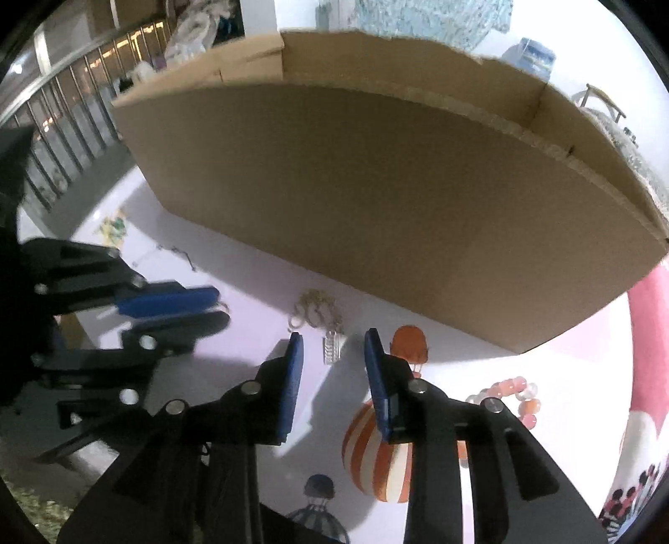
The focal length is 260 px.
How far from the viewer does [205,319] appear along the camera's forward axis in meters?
0.123

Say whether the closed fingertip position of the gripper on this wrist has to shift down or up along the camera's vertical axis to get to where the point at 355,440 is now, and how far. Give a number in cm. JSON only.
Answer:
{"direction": "down", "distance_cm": 4.2}

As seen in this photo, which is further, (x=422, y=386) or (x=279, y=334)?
(x=279, y=334)

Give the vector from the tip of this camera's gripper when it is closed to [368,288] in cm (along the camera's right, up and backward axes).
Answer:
(1.9, 3.0, -0.9)

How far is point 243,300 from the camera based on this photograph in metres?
0.146

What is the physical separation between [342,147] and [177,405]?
9.4 cm

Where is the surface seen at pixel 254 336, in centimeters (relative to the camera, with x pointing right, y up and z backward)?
(-4.2, -3.3, -13.5)

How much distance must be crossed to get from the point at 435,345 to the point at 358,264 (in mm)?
61

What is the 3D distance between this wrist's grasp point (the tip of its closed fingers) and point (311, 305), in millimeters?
28

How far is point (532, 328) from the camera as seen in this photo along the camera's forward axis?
0.307ft

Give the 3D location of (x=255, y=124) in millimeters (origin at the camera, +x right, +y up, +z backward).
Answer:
(-25, 50, -71)

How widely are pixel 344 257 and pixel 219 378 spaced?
0.093 m

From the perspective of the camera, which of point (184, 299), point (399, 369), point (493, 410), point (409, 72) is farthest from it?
point (409, 72)

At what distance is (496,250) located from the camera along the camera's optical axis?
0.072 meters

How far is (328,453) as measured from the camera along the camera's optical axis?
0.337 feet

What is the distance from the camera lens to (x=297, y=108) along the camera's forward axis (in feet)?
0.199

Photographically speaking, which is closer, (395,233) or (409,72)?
(395,233)

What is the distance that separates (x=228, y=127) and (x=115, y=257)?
10.1cm

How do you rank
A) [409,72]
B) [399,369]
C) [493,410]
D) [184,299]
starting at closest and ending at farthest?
[493,410] → [399,369] → [184,299] → [409,72]

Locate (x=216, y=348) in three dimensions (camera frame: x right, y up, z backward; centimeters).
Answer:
(-6.5, -4.0, -13.1)

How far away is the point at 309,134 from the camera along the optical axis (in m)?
0.068

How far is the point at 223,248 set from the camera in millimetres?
166

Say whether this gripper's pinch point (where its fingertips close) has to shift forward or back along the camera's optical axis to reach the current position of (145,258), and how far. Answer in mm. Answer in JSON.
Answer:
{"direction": "forward", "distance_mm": 36}

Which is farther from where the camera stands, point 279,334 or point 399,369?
point 279,334

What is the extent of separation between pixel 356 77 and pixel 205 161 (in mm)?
214

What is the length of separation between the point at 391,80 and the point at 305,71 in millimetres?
102

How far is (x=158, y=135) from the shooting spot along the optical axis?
98 millimetres
